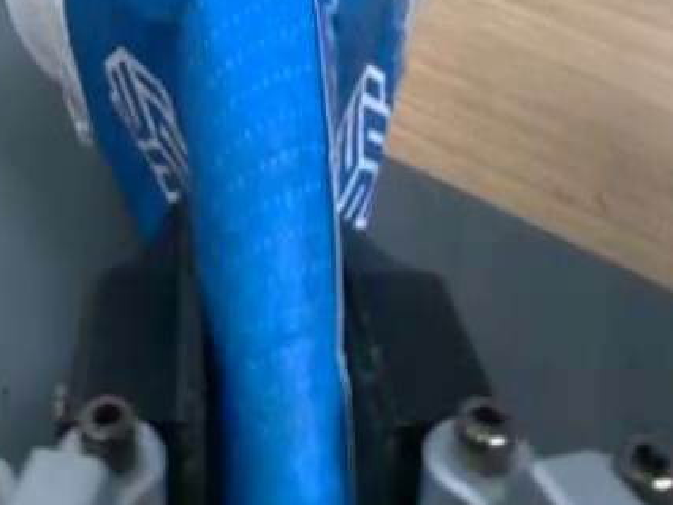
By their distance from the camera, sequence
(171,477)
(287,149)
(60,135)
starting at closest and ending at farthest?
1. (171,477)
2. (287,149)
3. (60,135)

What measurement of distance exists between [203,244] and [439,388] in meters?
0.035

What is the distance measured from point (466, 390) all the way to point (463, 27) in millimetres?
180

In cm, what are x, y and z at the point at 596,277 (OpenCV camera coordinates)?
(6.5, 0.5, 21.3)

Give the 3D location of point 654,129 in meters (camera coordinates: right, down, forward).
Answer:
(0.095, -0.029, 0.255)

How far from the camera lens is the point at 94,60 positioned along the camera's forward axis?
133 millimetres

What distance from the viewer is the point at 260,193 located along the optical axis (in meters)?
0.105

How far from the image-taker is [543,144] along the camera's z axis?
0.238 meters

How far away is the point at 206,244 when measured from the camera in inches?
4.24

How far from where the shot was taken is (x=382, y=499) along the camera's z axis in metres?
0.093

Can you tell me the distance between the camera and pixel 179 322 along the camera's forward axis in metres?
0.100

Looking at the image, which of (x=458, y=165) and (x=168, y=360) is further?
(x=458, y=165)

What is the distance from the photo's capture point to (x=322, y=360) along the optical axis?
0.103 metres

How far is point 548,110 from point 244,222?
163mm

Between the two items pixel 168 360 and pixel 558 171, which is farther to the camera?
pixel 558 171

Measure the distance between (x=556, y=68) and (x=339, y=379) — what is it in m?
0.181

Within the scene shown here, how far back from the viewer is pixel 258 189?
106 millimetres

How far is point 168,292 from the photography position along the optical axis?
0.343 ft

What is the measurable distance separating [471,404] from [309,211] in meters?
0.029

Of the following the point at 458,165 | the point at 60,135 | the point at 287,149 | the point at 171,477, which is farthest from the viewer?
the point at 458,165

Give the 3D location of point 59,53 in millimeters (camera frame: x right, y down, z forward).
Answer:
(-52, -28, 139)

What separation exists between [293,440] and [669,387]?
0.425ft

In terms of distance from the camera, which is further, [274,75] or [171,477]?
[274,75]
